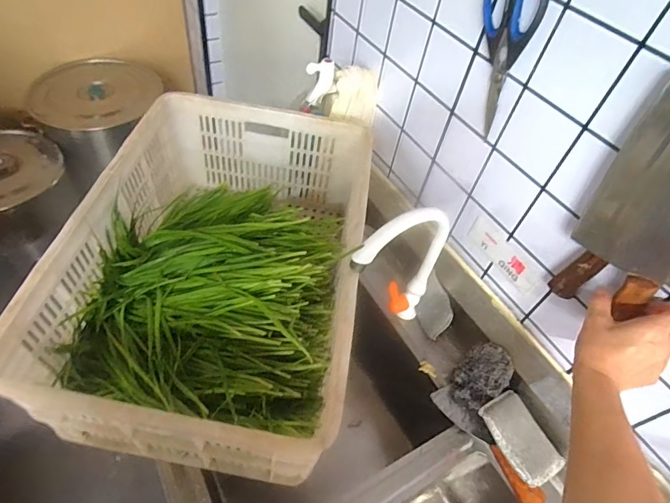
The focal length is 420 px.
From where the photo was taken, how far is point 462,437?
704 millimetres

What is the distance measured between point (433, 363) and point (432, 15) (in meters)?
0.61

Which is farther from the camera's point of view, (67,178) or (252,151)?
(67,178)

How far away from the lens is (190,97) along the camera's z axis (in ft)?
2.82

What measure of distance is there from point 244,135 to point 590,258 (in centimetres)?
66.7

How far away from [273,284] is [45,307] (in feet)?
1.00

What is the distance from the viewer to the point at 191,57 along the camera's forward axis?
227.5 cm

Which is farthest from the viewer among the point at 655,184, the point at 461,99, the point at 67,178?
the point at 67,178

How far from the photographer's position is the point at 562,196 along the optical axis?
0.60 meters

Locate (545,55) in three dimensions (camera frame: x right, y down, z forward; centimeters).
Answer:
(27.1, -25.2, 56.8)

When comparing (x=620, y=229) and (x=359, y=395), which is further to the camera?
(x=359, y=395)

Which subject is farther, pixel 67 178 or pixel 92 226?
pixel 67 178

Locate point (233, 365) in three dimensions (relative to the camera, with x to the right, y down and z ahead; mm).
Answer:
(-137, 153, 553)

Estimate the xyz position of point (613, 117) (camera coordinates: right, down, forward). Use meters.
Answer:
(0.326, -0.156, 0.518)

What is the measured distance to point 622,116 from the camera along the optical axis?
1.671ft

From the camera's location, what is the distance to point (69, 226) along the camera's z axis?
572 mm

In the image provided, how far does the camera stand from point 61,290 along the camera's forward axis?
0.57 metres

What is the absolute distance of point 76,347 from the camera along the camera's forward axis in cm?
60.4

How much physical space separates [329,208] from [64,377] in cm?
62.2

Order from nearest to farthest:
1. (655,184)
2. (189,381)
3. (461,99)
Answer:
(655,184)
(189,381)
(461,99)

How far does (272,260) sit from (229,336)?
0.13 metres

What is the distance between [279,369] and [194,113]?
58.6cm

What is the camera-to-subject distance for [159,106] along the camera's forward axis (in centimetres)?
80.8
